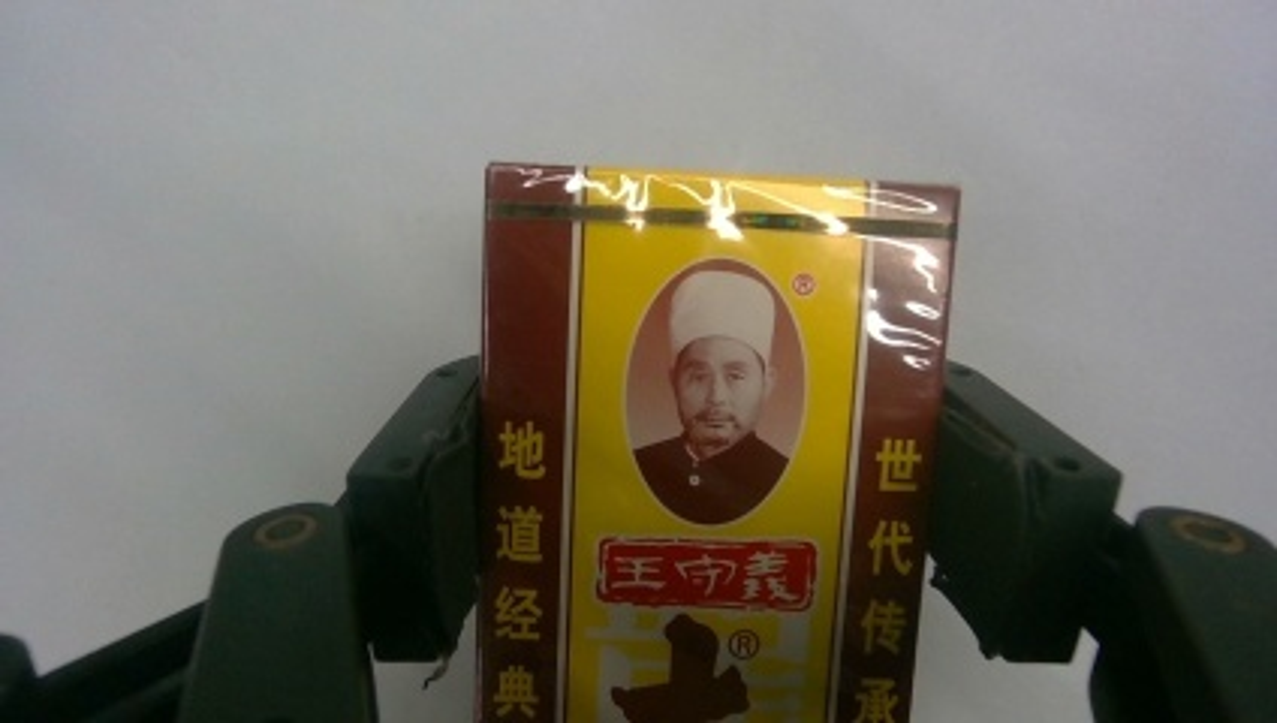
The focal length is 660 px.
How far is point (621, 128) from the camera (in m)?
0.136
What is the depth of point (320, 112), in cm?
13.4
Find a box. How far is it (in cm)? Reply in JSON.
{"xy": [715, 305], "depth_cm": 7.7}
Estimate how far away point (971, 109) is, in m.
0.143
